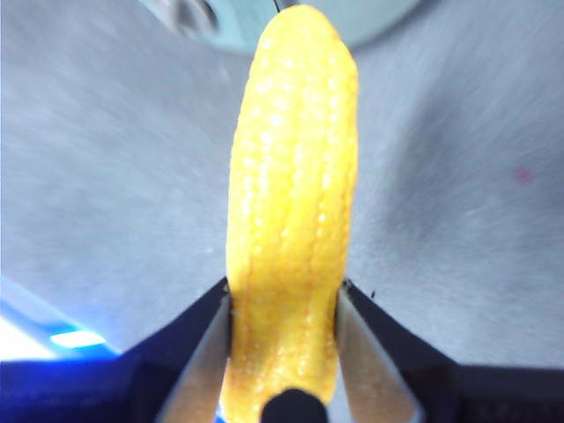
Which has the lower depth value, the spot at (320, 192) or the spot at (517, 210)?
Looks like the spot at (320, 192).

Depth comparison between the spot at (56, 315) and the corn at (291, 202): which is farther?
That's the spot at (56, 315).

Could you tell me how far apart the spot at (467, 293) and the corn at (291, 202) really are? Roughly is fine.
Just about 215 mm.

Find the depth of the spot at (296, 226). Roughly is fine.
Its depth is about 111 mm.

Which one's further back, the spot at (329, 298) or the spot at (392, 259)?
The spot at (392, 259) sits farther back.

